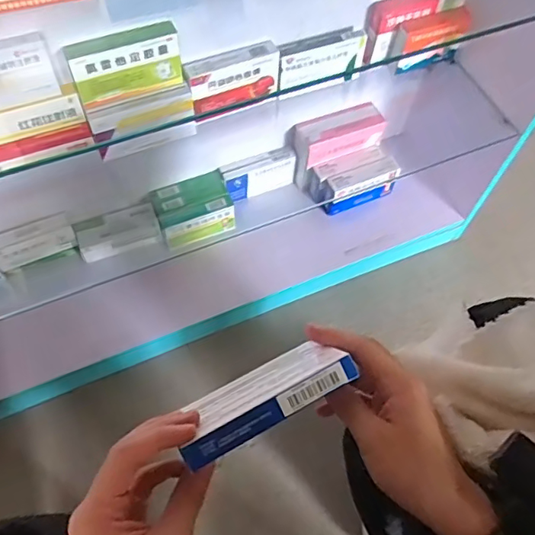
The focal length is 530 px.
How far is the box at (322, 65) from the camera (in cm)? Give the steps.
Endpoints: (280, 73), (364, 49)
True size ≈ 13.8 cm
Size in the image = √((364 − 280)² + (73 − 49)²) = 87 px
Depth = focal length × true size ÷ size in the image = 530 × 13.8 ÷ 87 = 84.1 cm
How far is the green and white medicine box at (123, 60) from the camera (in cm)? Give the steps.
Endpoints: (73, 79), (180, 50)
True size ≈ 14.4 cm
Size in the image = √((180 − 73)² + (79 − 50)²) = 111 px
Depth = focal length × true size ÷ size in the image = 530 × 14.4 ÷ 111 = 68.8 cm
